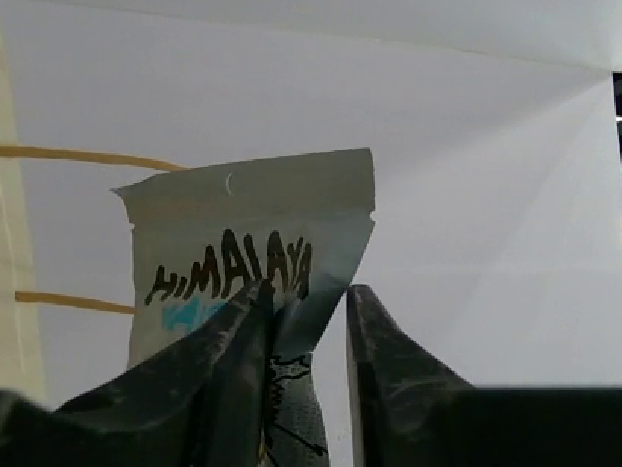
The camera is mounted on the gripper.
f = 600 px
The z-distance from the camera to the spot at pixel (560, 288) is 68.1 cm.
The z-distance from the camera to the spot at pixel (275, 323) is 15.6 cm.
The z-distance from the camera to the spot at pixel (85, 117) is 54.4 cm.
The z-distance from the camera to the spot at pixel (12, 366) is 28.9 cm.
The z-distance from the camera to the spot at pixel (606, 200) is 71.5 cm.
